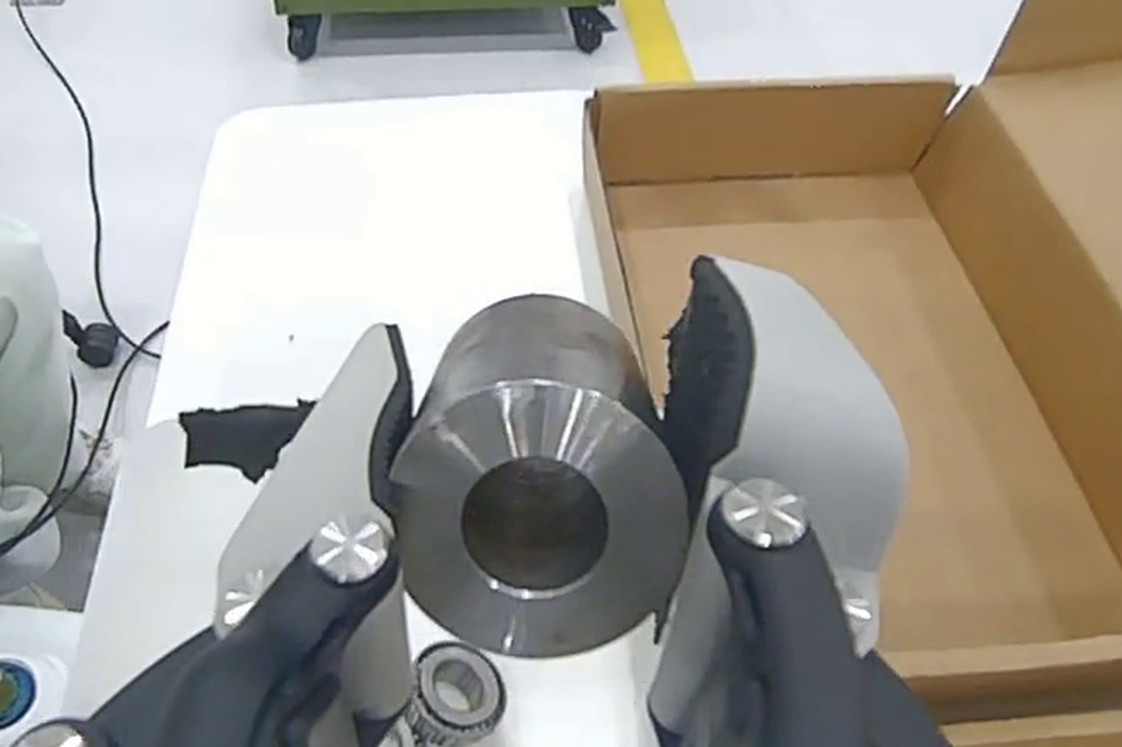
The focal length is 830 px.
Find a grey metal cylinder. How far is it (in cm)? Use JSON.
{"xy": [537, 481], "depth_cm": 10.6}
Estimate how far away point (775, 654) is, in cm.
7.5
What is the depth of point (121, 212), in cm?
132.6
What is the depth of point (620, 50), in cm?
154.6
